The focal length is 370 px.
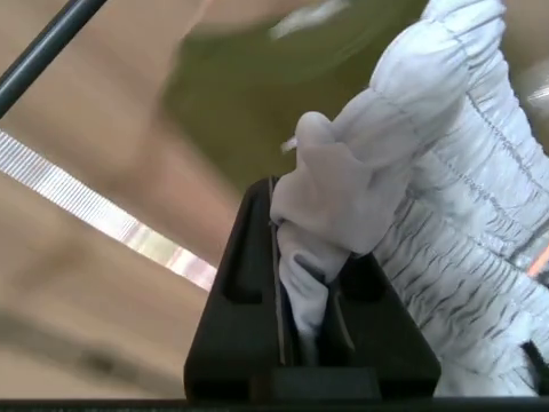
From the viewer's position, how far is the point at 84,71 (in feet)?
1.676

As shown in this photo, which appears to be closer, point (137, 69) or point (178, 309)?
point (137, 69)

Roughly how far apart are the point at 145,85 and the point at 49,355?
55.2cm

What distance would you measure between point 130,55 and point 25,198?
0.872 ft

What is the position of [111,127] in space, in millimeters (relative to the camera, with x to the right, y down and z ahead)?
(-252, -122, 562)

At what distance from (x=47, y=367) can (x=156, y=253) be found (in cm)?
32.9

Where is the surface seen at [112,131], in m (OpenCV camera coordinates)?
(-0.252, -0.117, 0.565)

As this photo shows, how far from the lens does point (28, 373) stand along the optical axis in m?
0.701

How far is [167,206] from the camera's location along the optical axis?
66.9 cm

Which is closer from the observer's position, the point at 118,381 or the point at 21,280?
the point at 21,280

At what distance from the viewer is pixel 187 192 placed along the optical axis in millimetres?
670

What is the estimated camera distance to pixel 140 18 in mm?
516

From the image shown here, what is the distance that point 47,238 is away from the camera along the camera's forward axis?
1.923 ft

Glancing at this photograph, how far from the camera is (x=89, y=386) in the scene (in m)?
0.783

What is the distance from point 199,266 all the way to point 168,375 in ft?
1.043

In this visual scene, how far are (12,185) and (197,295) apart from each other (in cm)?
39.8

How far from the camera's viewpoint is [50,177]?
549 mm

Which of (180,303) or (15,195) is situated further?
(180,303)

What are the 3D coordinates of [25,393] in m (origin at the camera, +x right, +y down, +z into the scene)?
(-0.502, 0.378, 0.720)

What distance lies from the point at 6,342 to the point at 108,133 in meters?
0.435

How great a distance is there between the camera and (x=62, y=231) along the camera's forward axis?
0.587m
